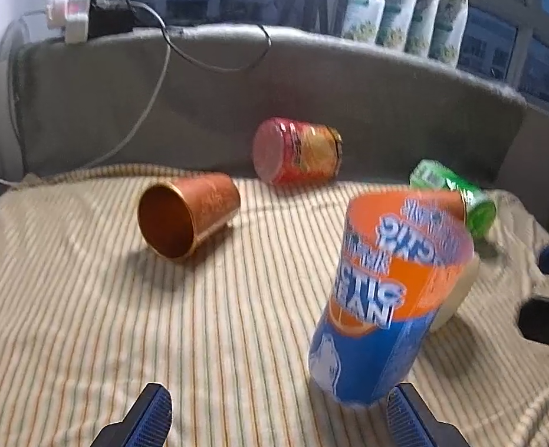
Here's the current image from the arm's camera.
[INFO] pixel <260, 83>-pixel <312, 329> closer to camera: pixel <312, 329>
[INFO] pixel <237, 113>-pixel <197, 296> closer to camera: pixel <197, 296>
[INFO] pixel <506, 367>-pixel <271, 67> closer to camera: pixel <506, 367>
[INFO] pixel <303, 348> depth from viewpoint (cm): 24.9
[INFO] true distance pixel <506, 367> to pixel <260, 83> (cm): 43.3
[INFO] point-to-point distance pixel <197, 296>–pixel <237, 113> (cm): 28.5
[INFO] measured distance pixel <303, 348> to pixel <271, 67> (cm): 36.6
